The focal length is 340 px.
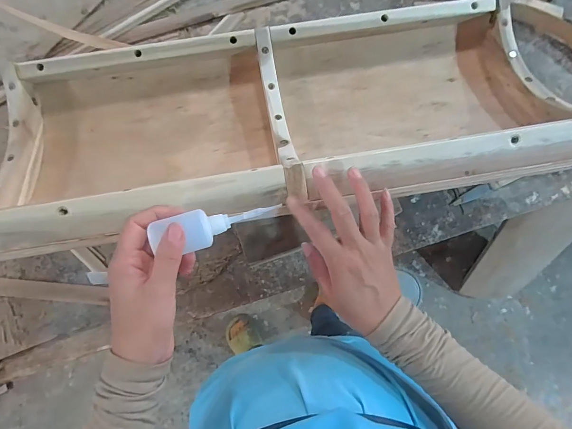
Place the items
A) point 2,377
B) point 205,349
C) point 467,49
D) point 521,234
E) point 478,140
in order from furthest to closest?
1. point 205,349
2. point 521,234
3. point 467,49
4. point 2,377
5. point 478,140

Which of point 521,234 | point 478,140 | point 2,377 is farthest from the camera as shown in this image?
point 521,234

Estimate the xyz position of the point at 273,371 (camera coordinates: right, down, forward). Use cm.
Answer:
(-1.3, 15.1, 32.6)

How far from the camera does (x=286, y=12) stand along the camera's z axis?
55.3 cm

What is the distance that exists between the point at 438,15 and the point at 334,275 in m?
0.41

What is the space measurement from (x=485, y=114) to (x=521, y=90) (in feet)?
0.16

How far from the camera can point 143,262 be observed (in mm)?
280

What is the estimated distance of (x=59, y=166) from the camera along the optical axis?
46.4cm

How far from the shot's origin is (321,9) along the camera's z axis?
55.7 centimetres

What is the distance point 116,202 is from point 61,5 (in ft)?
1.35

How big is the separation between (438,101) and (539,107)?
12.3 cm

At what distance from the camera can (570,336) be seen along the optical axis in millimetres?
1269

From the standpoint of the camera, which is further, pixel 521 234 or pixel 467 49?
pixel 521 234

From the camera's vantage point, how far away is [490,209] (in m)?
0.50

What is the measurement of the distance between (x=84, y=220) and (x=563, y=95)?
69.0 cm

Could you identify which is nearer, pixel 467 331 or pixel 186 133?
pixel 186 133

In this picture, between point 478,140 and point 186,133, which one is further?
point 186,133

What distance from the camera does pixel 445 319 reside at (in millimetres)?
1285

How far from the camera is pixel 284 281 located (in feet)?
1.56

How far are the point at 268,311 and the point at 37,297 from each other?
899mm

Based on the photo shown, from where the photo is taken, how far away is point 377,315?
0.32m

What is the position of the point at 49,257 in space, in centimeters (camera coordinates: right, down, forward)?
(-33.1, 6.1, 46.8)

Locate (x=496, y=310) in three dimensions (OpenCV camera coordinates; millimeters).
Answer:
(790, 362, 1284)
